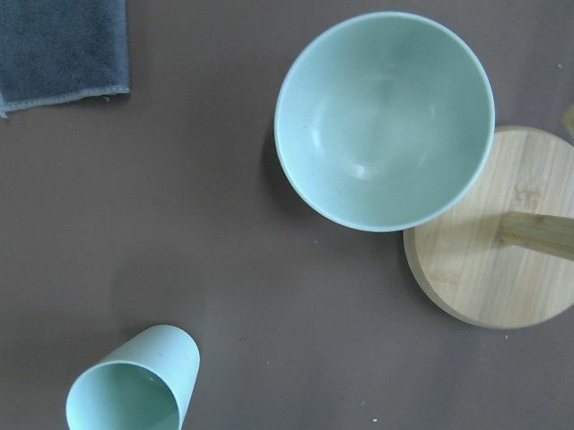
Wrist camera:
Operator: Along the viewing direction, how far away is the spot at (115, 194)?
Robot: 33.1 cm.
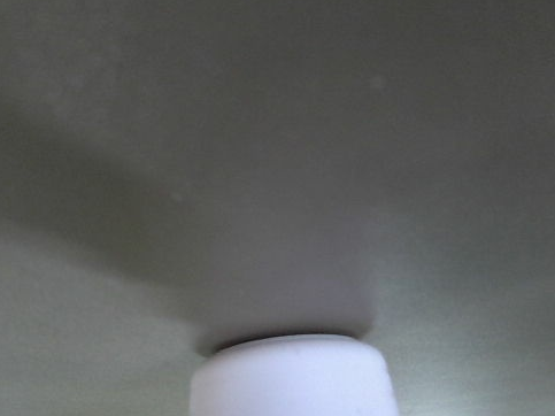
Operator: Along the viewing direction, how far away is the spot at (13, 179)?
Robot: 6.4 cm.
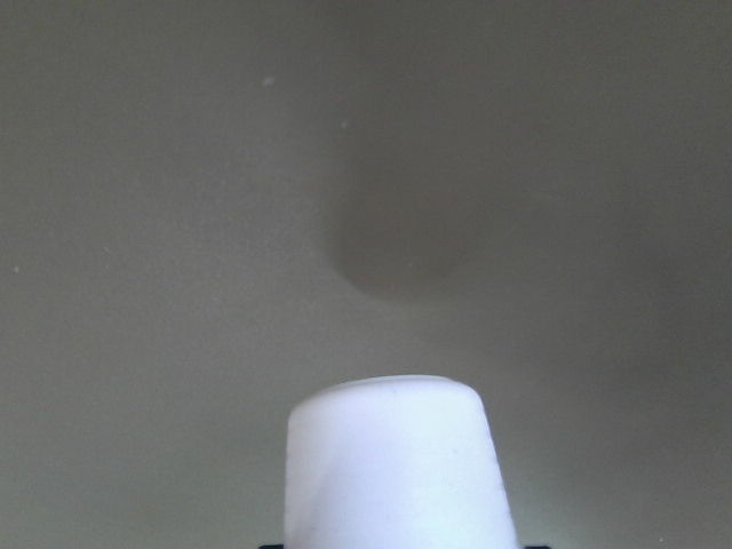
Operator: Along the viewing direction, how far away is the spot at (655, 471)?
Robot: 30.0 cm.
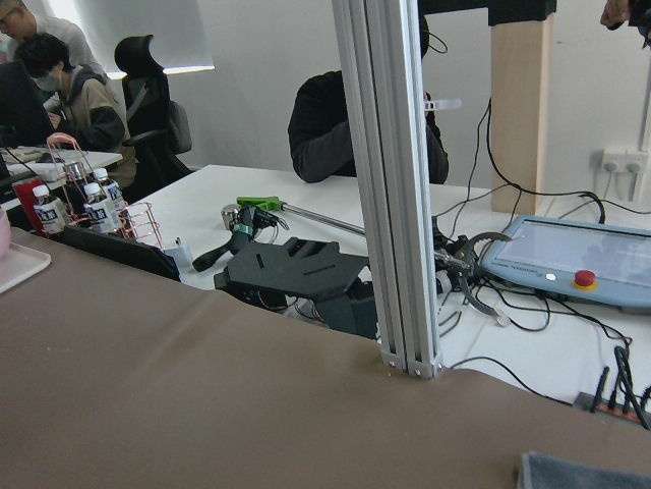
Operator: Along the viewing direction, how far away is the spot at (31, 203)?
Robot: 113.7 cm.
